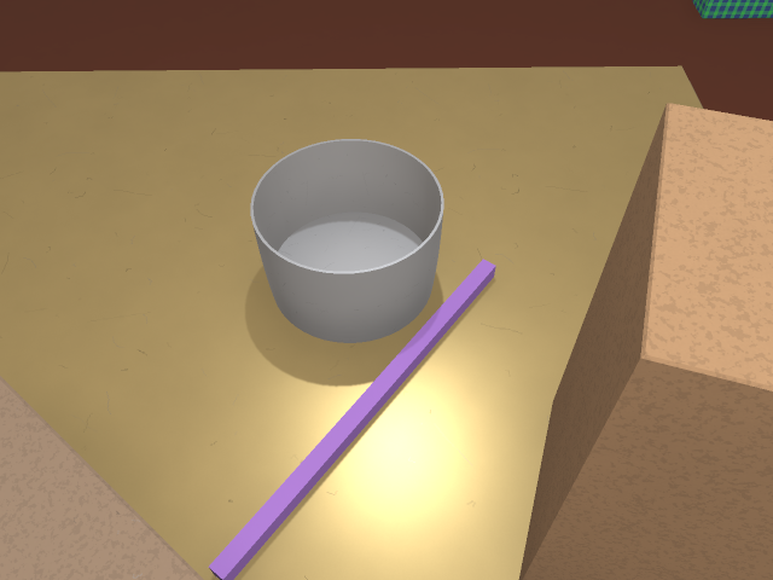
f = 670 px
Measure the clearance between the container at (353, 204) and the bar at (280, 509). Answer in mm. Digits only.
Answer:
11
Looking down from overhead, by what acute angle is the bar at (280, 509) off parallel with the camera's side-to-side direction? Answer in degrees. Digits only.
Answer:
53
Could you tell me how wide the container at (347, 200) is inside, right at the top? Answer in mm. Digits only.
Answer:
108
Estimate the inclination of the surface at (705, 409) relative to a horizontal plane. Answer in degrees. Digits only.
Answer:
90
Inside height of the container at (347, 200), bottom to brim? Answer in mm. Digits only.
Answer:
60
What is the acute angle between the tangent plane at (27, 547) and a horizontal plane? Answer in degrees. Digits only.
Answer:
0
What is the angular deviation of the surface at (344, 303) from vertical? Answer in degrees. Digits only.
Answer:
2
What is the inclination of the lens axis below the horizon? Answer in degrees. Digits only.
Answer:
51
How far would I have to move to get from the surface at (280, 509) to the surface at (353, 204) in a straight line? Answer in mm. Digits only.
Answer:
214
